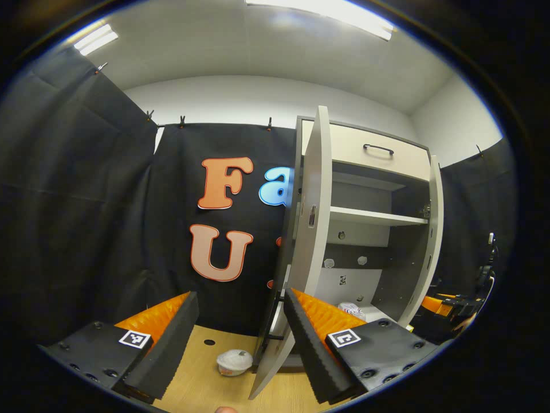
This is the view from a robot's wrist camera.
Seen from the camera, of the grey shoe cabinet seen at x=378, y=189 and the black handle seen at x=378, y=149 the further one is the grey shoe cabinet.
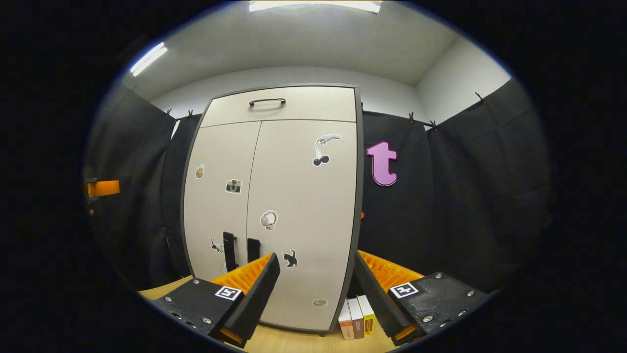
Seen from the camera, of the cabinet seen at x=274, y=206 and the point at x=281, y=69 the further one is the point at x=281, y=69.
